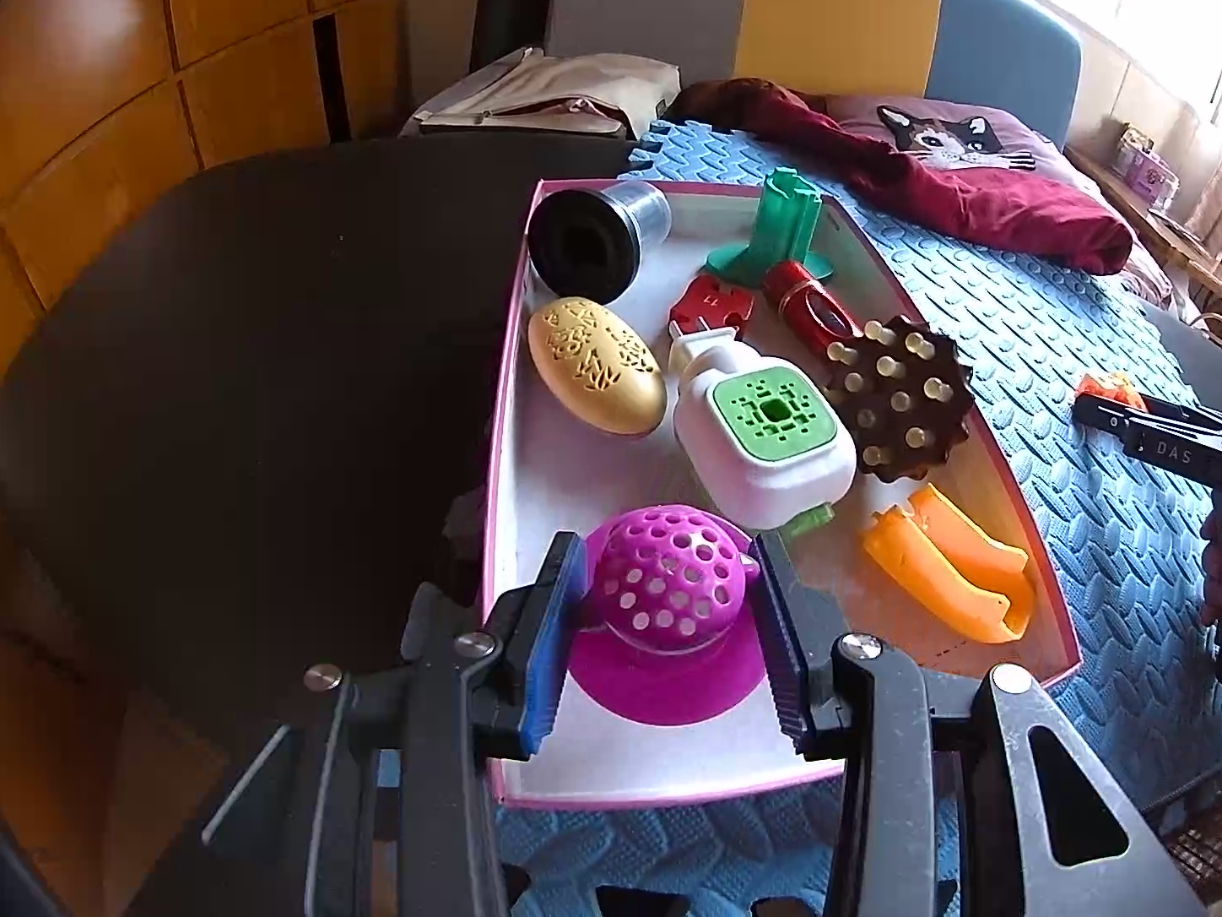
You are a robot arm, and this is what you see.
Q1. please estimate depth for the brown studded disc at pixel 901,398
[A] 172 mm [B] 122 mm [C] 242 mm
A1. A

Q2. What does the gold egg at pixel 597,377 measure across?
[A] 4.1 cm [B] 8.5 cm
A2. A

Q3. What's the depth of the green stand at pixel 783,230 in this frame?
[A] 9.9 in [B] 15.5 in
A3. A

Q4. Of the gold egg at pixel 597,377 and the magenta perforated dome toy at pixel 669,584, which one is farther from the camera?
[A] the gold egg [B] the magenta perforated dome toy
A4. A

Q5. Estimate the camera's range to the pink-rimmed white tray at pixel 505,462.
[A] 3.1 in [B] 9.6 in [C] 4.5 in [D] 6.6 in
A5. D

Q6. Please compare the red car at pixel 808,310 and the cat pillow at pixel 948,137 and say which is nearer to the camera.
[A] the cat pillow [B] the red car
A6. B

